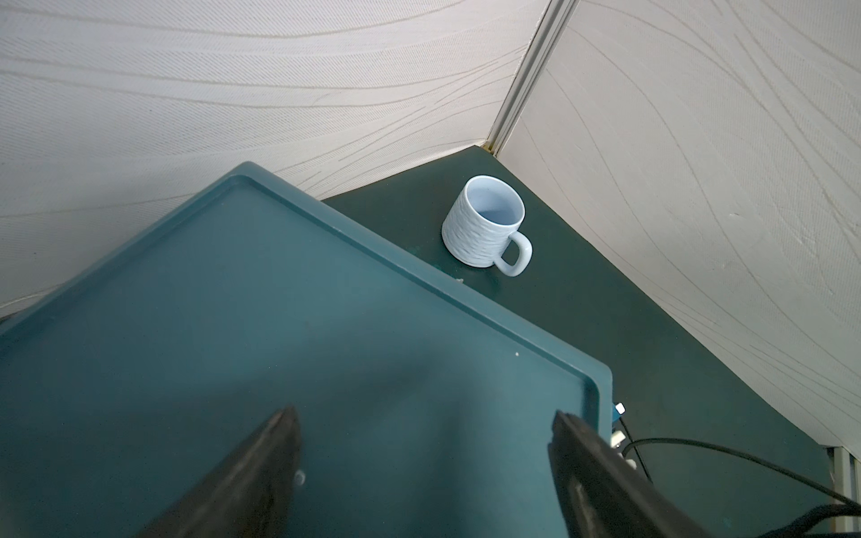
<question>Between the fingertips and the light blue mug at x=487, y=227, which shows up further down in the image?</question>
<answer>the fingertips</answer>
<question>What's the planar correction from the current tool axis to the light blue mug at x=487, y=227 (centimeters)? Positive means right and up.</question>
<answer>8, -5</answer>
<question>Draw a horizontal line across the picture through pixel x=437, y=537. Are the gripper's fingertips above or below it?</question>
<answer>above</answer>
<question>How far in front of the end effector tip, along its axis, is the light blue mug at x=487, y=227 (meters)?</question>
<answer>0.29</answer>
